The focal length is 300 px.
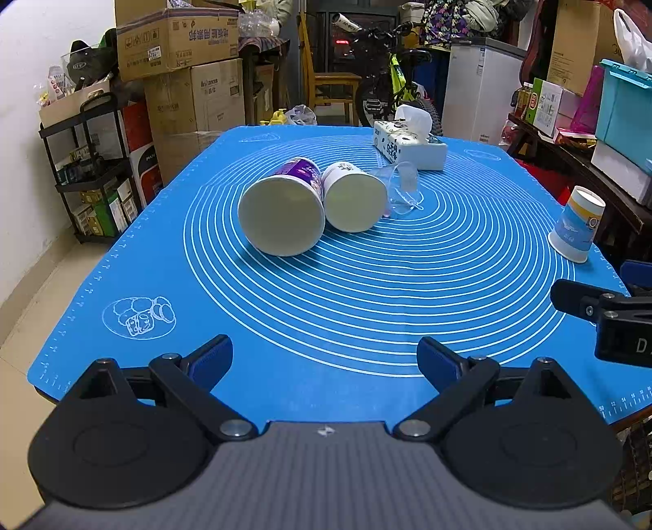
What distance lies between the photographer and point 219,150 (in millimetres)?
541

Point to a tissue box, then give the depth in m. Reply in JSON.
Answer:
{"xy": [410, 143], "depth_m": 0.439}

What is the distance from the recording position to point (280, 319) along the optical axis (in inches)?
9.38

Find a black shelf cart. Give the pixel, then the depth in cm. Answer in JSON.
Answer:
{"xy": [94, 171], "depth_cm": 79.4}

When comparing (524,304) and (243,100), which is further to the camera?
(243,100)

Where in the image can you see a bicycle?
[391, 90]

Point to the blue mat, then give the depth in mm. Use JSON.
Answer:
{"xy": [326, 310], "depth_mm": 247}

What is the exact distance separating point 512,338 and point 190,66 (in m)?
1.126

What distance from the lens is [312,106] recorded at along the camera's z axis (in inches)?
76.22

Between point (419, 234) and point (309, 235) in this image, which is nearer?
point (309, 235)

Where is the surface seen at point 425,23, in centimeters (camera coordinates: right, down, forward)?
(68.6, -170.6, 153.6)

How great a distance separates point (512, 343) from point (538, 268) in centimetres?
13.2

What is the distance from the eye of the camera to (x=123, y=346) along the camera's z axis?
0.674ft

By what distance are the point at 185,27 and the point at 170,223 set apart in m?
0.852

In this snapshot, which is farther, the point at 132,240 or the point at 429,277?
the point at 132,240

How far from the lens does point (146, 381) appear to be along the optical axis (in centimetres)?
8.3

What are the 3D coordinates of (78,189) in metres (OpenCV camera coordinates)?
(-0.928, -0.292, 0.824)

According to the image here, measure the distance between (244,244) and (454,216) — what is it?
26.0 centimetres

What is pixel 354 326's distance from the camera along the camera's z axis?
23.5cm

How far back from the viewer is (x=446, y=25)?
1491 mm

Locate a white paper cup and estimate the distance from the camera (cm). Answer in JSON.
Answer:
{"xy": [353, 197], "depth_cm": 30.6}

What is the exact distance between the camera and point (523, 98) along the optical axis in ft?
3.229

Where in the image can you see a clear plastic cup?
[401, 188]
